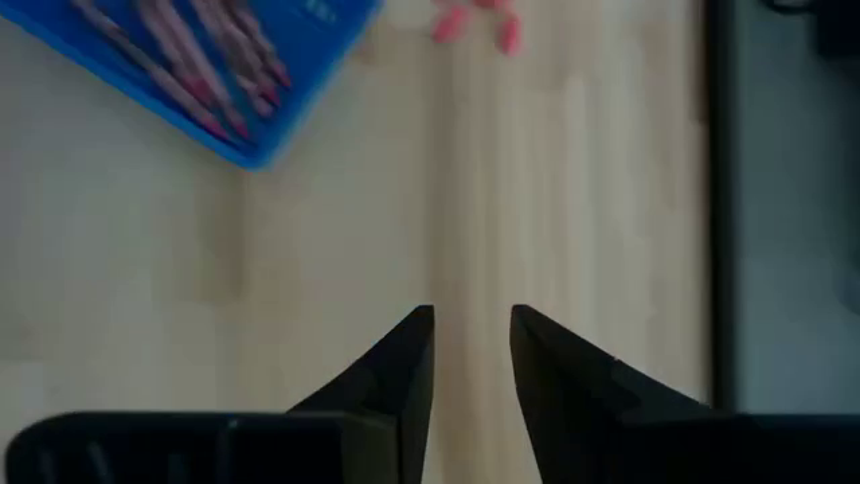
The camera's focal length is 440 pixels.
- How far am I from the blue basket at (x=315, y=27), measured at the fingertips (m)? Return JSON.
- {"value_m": 0.218}
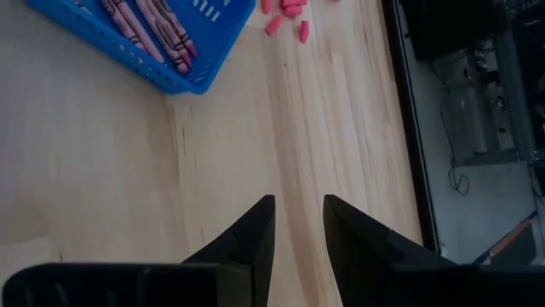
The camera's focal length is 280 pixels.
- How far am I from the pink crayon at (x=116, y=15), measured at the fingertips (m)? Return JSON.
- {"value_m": 0.220}
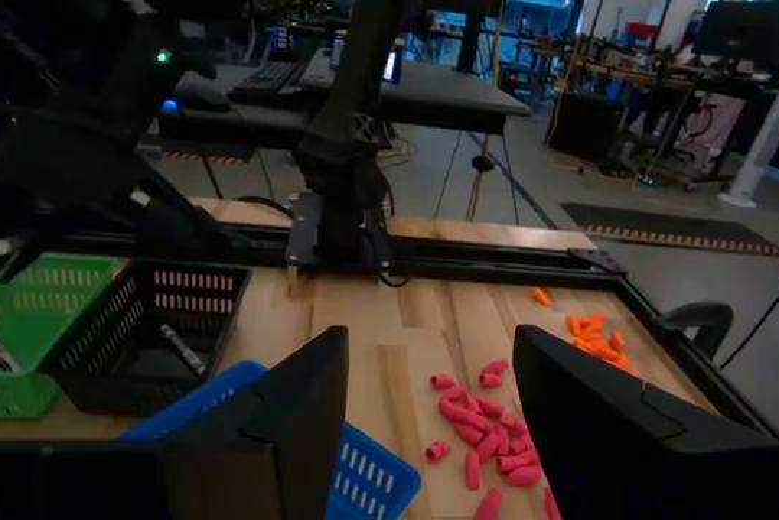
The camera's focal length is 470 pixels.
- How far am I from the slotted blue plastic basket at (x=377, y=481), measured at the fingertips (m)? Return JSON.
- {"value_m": 0.215}
